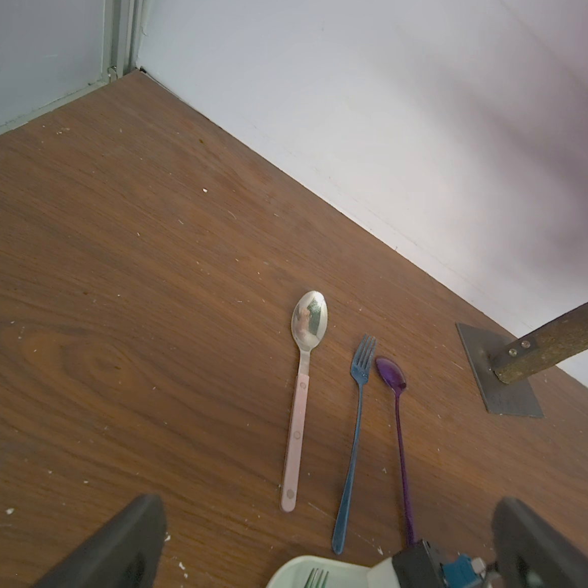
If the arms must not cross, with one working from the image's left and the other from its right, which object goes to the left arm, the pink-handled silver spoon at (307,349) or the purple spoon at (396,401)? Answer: the pink-handled silver spoon
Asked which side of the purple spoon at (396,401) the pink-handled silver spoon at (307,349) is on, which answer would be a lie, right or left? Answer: right
